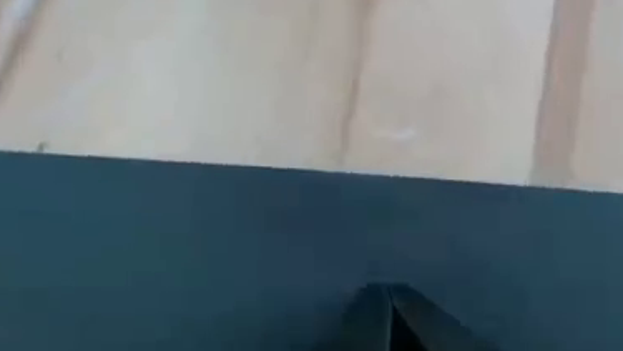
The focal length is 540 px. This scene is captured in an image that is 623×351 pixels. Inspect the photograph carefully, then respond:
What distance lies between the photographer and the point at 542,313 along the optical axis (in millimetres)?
108

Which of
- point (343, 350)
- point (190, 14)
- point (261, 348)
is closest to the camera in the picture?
point (343, 350)

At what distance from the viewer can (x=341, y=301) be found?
0.356 feet

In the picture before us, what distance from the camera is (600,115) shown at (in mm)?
129

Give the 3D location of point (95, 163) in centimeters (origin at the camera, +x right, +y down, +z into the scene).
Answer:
(-4.5, -0.2, 11.5)

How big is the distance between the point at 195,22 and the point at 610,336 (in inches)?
4.54

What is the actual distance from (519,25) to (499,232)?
56 millimetres

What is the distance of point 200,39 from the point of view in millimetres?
128

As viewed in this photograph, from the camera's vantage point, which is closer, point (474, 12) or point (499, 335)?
point (499, 335)

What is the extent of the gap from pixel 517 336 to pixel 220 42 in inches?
3.64

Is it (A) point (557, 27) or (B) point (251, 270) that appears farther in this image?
(A) point (557, 27)

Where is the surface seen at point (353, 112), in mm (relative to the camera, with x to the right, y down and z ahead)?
(10, -14, 124)

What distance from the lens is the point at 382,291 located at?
3.90 inches

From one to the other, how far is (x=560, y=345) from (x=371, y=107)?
0.066 metres

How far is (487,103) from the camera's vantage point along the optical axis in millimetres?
128

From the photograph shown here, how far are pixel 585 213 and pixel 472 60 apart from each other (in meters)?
0.045

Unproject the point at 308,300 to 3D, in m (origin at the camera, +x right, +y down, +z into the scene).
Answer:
(-0.001, 0.025, 0.108)

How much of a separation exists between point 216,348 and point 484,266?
57 millimetres

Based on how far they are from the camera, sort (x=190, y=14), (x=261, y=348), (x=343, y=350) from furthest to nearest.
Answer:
(x=190, y=14)
(x=261, y=348)
(x=343, y=350)

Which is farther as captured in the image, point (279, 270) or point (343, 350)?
point (279, 270)

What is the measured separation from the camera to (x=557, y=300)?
0.109 m

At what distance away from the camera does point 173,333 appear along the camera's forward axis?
105 millimetres

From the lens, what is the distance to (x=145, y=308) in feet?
0.347
